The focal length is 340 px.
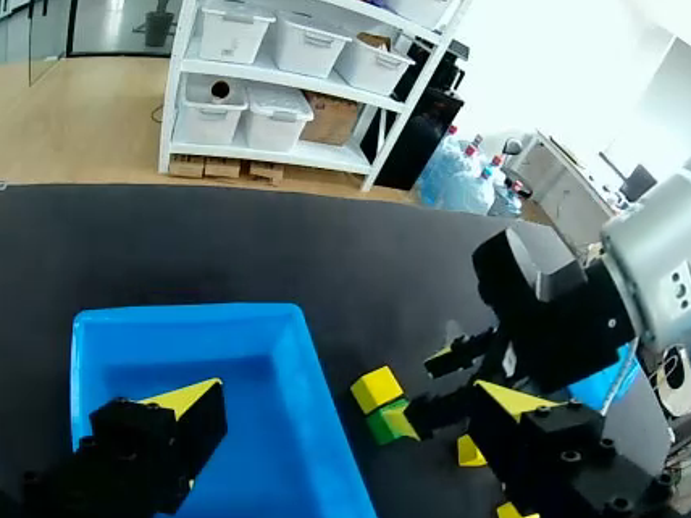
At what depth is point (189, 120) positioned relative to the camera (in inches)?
50.63

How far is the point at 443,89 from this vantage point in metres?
1.658

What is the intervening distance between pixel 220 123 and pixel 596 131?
3.597 m

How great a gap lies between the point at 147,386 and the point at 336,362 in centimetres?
17.5

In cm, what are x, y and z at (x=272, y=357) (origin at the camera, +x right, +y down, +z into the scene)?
(-6.4, 8.6, 28.3)

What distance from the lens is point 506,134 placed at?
2.522 meters

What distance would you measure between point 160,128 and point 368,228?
5.660 ft

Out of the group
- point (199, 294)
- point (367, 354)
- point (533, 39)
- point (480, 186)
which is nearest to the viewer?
point (199, 294)

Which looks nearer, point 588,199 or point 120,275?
point 120,275

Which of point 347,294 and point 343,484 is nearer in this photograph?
point 343,484

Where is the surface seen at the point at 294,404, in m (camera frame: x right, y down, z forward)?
(-0.040, 0.115, 0.249)

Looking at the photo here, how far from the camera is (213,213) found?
37.7 cm

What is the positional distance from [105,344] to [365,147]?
1875mm

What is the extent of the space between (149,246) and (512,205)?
1855 millimetres

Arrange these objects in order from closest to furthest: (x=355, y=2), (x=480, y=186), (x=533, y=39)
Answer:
1. (x=355, y=2)
2. (x=480, y=186)
3. (x=533, y=39)

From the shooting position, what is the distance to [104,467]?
0.053 metres

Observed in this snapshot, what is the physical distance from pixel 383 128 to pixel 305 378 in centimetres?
172.8

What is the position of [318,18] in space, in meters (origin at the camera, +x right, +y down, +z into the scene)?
(-0.140, -1.257, 1.449)

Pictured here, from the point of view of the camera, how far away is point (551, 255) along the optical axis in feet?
2.287

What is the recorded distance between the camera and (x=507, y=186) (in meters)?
1.903

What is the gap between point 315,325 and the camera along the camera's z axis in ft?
1.099

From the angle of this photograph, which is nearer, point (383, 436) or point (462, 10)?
point (383, 436)

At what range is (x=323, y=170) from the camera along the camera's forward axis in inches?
73.76
